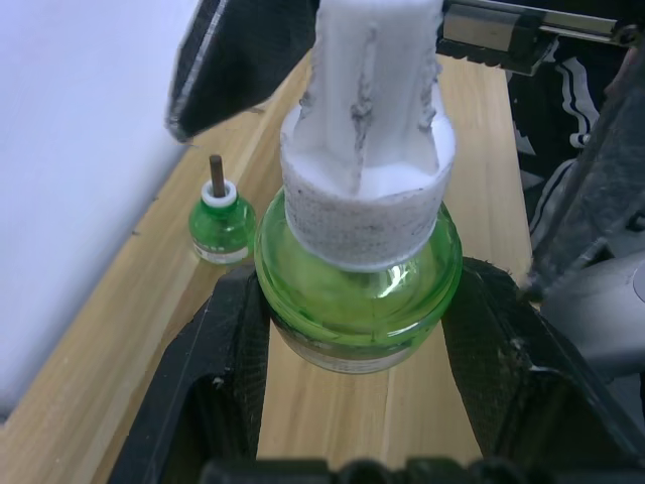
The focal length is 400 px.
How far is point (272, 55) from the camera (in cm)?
8.8
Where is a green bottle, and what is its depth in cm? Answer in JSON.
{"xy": [223, 217], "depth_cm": 25.0}
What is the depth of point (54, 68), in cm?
20.5
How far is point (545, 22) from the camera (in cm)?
9.8
